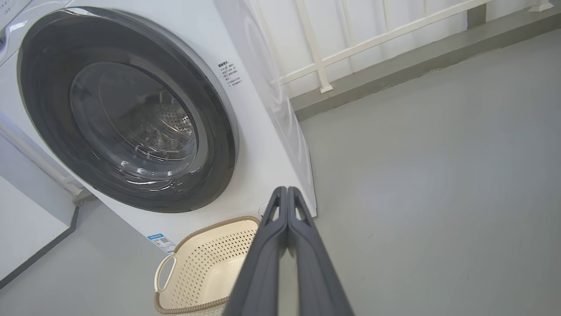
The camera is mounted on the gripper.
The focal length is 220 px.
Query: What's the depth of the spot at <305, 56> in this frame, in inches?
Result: 43.9in
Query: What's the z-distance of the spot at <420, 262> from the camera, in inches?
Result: 17.2in
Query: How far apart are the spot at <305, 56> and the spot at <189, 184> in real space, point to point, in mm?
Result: 901mm
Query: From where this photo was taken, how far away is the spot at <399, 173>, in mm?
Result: 651mm
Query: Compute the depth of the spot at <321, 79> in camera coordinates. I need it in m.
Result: 1.152m
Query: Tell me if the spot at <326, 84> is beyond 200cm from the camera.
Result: no
